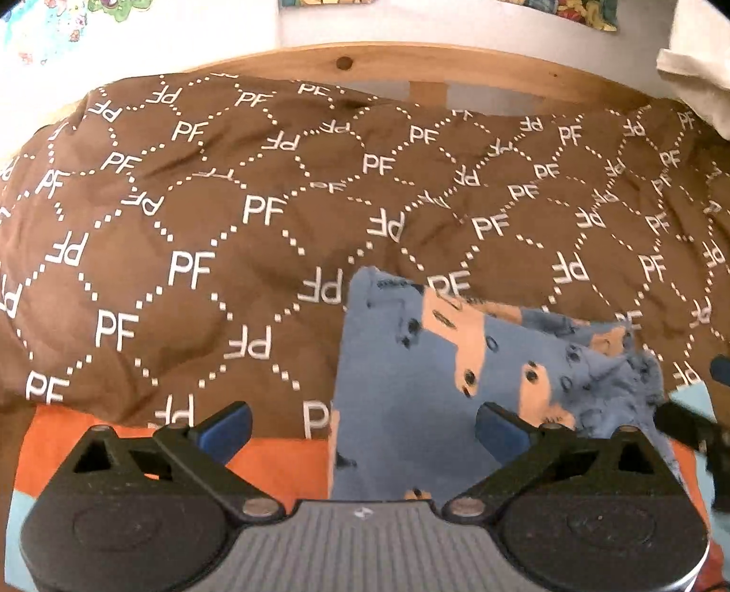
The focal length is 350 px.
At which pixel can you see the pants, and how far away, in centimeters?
(455,375), 18.1 centimeters

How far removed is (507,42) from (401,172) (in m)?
0.308

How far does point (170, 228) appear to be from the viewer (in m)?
0.229

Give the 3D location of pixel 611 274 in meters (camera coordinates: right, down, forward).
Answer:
(0.206, -0.021, 0.242)

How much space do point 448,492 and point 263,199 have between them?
9.35 inches

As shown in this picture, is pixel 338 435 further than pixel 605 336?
No

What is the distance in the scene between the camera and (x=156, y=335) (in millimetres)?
207

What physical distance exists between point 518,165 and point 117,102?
43.9 cm

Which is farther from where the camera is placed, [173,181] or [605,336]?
[173,181]

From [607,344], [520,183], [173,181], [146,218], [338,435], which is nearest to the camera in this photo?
[338,435]

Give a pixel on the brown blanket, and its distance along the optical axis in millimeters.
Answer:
(217, 256), 234 millimeters

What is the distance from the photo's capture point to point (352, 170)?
1.092 ft

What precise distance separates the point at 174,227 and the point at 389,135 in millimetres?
243

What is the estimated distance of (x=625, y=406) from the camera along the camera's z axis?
0.165 m

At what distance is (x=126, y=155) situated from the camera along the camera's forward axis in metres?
0.247

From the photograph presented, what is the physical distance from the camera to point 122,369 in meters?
0.191

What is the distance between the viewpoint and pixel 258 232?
24.9cm

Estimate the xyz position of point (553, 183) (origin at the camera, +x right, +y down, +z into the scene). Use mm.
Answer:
(201, -124, 326)

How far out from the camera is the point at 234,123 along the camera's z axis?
0.295m
